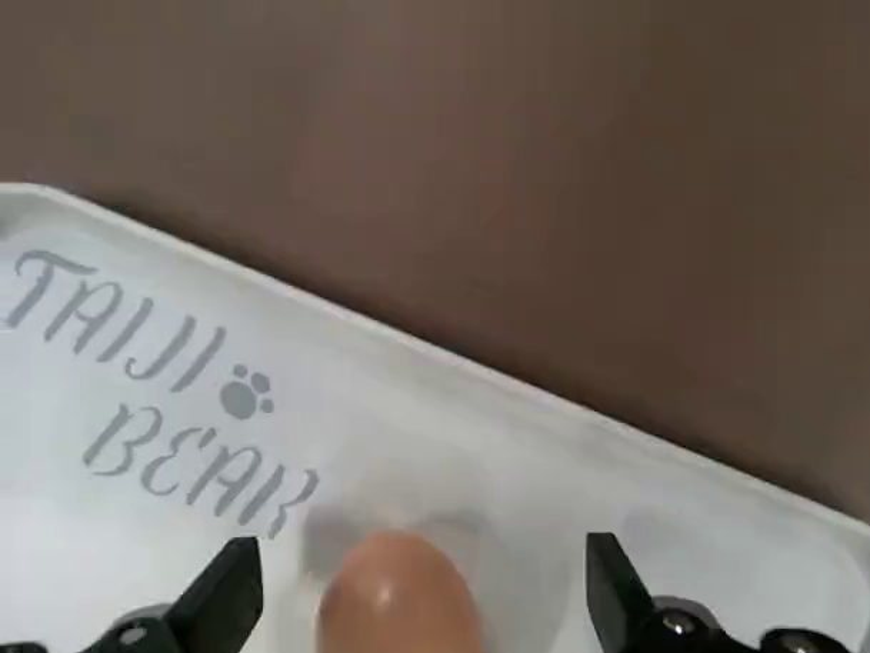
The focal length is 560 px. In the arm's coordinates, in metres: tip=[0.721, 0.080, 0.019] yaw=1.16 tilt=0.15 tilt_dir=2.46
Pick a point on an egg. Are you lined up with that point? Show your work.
Egg: pixel (397, 620)
Where the gripper would land: (428, 539)
Error right in the image ≈ -0.008 m
Error up in the image ≈ -0.013 m
Image right, in the arm's axes = (cos(yaw), sin(yaw)) = (cos(1.16), sin(1.16)) = (0.399, 0.917)
Image up, in the arm's axes = (-sin(yaw), cos(yaw)) = (-0.917, 0.399)
Move = error right × image right + error up × image up = -0.008 × (0.399, 0.917) + (-0.013) × (-0.917, 0.399) = (0.009, -0.013) m
Goal = tip + move = (0.721, 0.080) + (0.009, -0.013) = (0.730, 0.067) m
Length of the move = √(0.009² + (-0.013)²) = 0.016 m
Lined up (within 0.02 m)? 0.016 < 0.02, so yes
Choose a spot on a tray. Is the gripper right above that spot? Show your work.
Tray: pixel (195, 403)
Where the gripper would land: (428, 539)
Error right in the image ≈ -0.069 m
Error up in the image ≈ 0.039 m
Image right, in the arm's axes = (cos(yaw), sin(yaw)) = (cos(1.16), sin(1.16)) = (0.399, 0.917)
Image up, in the arm's axes = (-sin(yaw), cos(yaw)) = (-0.917, 0.399)
Move = error right × image right + error up × image up = -0.069 × (0.399, 0.917) + 0.039 × (-0.917, 0.399) = (-0.063, -0.048) m
Goal = tip + move = (0.721, 0.080) + (-0.063, -0.048) = (0.658, 0.032) m
Length of the move = √((-0.063)² + (-0.048)²) = 0.079 m
Lined up (within 0.02 m)? 0.079 ≥ 0.02, so no
